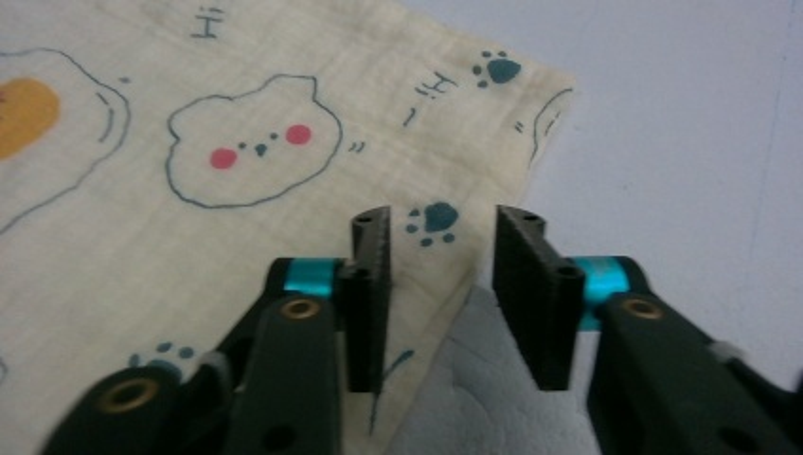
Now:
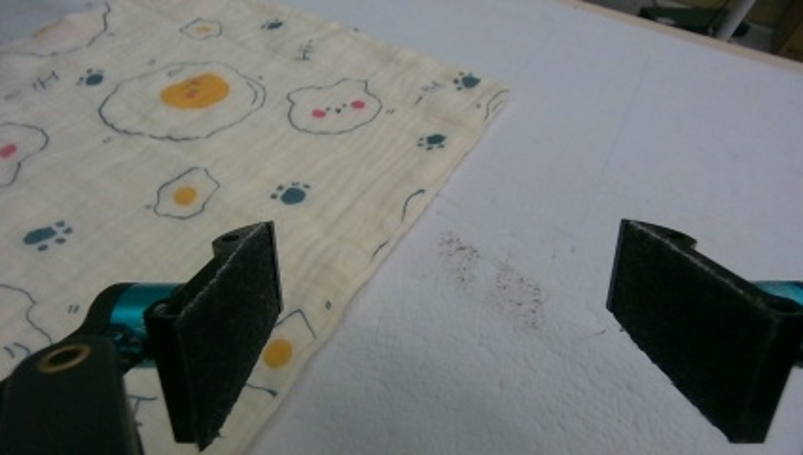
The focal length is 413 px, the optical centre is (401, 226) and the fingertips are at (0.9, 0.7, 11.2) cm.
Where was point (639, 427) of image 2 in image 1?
out of view
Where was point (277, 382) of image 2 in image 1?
out of view
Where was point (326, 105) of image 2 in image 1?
[240, 138]
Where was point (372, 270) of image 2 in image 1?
out of view
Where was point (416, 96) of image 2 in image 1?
[406, 109]
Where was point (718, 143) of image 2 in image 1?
out of view
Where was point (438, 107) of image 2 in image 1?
[446, 132]
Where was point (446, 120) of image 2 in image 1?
[460, 163]
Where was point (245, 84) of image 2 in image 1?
[93, 96]
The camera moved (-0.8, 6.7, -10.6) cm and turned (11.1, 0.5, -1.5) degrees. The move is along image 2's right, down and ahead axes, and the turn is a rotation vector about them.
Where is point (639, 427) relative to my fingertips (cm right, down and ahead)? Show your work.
Same point in image 1: out of view, so can't triangulate
Depth by eye ≈ 13.6 cm
Right of the camera = (x - centre x) · depth / focal length = (639 - 401) · 13.6 / 413 = 7.8 cm
Down from the camera = (y - centre y) · depth / focal length = (427 - 226) · 13.6 / 413 = 6.6 cm
From the fingertips = (right, down, depth) - fingertips = (7.8, 6.6, 13.6) - (0.9, 0.7, 11.2) = (6.9, 5.9, 2.4) cm
Is that point where the fingertips would close? no
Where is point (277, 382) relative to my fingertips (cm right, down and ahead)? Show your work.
Same point in image 1: out of view, so can't triangulate
Depth by eye ≈ 13.8 cm
Right of the camera = (x - centre x) · depth / focal length = (277 - 401) · 13.8 / 413 = -4.1 cm
Down from the camera = (y - centre y) · depth / focal length = (382 - 226) · 13.8 / 413 = 5.2 cm
From the fingertips = (right, down, depth) - fingertips = (-4.1, 5.2, 13.8) - (0.9, 0.7, 11.2) = (-5.0, 4.5, 2.6) cm
Is that point where the fingertips would close? no
